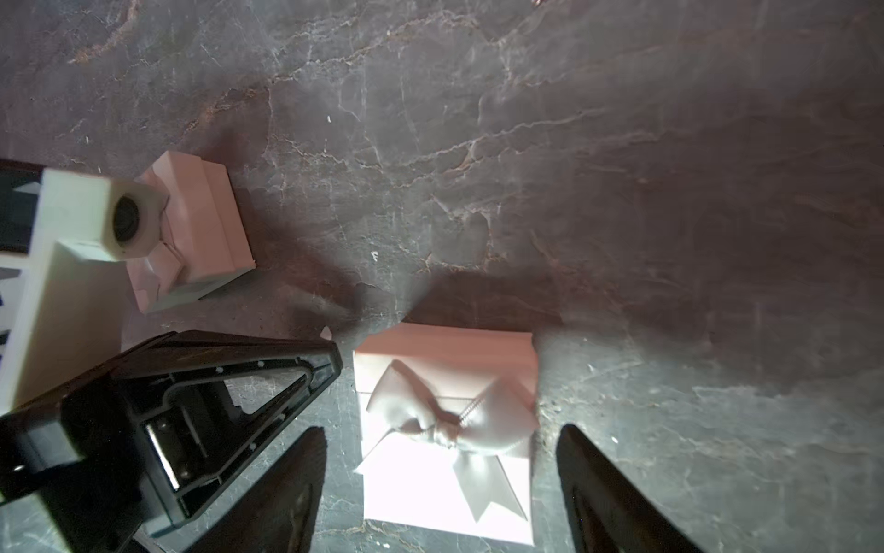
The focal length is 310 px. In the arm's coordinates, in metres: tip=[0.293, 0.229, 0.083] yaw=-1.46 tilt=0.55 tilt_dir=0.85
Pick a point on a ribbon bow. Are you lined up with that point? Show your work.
Ribbon bow: pixel (495, 423)
Where the gripper would land: (463, 409)
Offset right in the picture ≈ 0.012 m
Offset up in the picture ≈ -0.002 m
Picture right, in the arm's axes = (cos(yaw), sin(yaw)) = (cos(-1.46), sin(-1.46)) = (0.111, -0.994)
Picture up, in the arm's axes = (-sin(yaw), cos(yaw)) = (0.994, 0.111)
Move = offset right × picture right + offset up × picture up = 0.012 × (0.111, -0.994) + (-0.002) × (0.994, 0.111) = (-0.001, -0.012) m
New position = tip + move = (0.293, 0.229) + (-0.001, -0.012) = (0.292, 0.217) m
Distance to move = √((-0.001)² + (-0.012)²) = 0.012 m
Lined up (within 0.02 m)? 0.012 < 0.02, so yes
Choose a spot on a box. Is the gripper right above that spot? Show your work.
Box: pixel (458, 360)
Where the gripper would land: (463, 409)
Offset right in the picture ≈ -0.004 m
Offset up in the picture ≈ 0.017 m
Picture right, in the arm's axes = (cos(yaw), sin(yaw)) = (cos(-1.46), sin(-1.46)) = (0.111, -0.994)
Picture up, in the arm's axes = (-sin(yaw), cos(yaw)) = (0.994, 0.111)
Move = offset right × picture right + offset up × picture up = -0.004 × (0.111, -0.994) + 0.017 × (0.994, 0.111) = (0.016, 0.006) m
New position = tip + move = (0.293, 0.229) + (0.016, 0.006) = (0.309, 0.235) m
Distance to move = √(0.016² + 0.006²) = 0.017 m
Lined up (within 0.02 m)? 0.017 < 0.02, so yes
